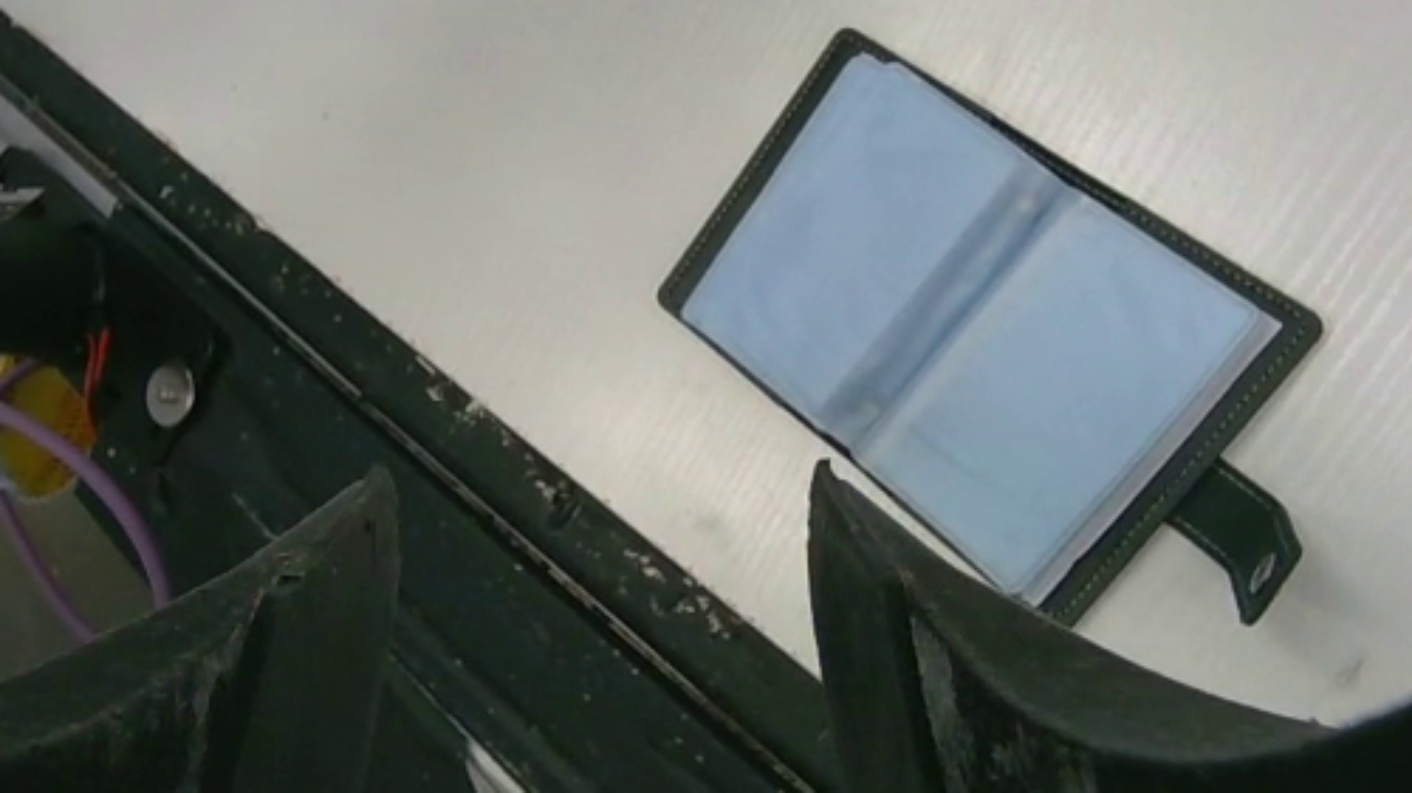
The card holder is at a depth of 0.30 meters.
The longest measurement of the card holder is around 0.18 meters.
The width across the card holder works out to 0.10 meters.
